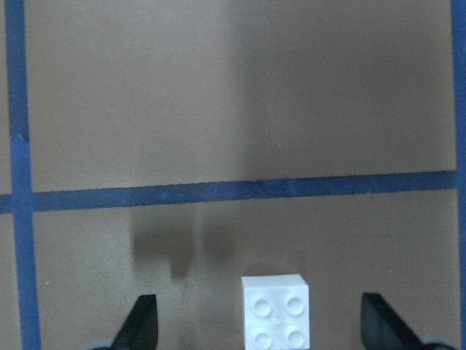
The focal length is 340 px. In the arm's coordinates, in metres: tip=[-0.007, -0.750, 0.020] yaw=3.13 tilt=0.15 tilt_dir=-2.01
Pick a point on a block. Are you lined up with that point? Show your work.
Block: at (275, 300)
Going straight down, the gripper lands at: (259, 293)
Offset right in the picture ≈ 0.008 m
Offset up in the picture ≈ -0.004 m
Picture right, in the arm's axes = (cos(yaw), sin(yaw)) = (cos(3.13), sin(3.13)) = (-1.000, 0.012)
Picture up, in the arm's axes = (-sin(yaw), cos(yaw)) = (-0.012, -1.000)
Move = offset right × picture right + offset up × picture up = 0.008 × (-1.000, 0.012) + (-0.004) × (-0.012, -1.000) = (-0.008, 0.004) m
New position = tip + move = (-0.007, -0.750) + (-0.008, 0.004) = (-0.015, -0.746) m
Distance to move = √((-0.008)² + 0.004²) = 0.009 m
Lined up (within 0.02 m)? 0.009 < 0.02, so yes
